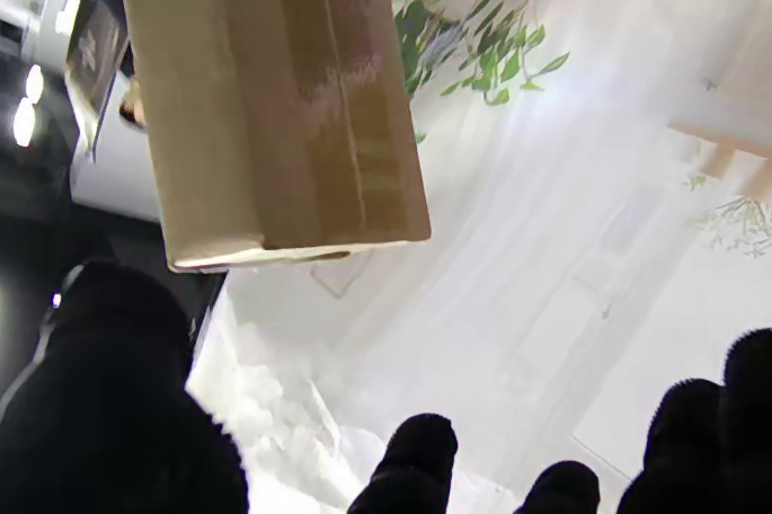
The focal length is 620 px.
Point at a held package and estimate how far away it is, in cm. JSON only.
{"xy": [267, 50], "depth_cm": 18.2}
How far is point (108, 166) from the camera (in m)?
3.529
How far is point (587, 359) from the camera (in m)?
0.663
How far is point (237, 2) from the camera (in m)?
0.175
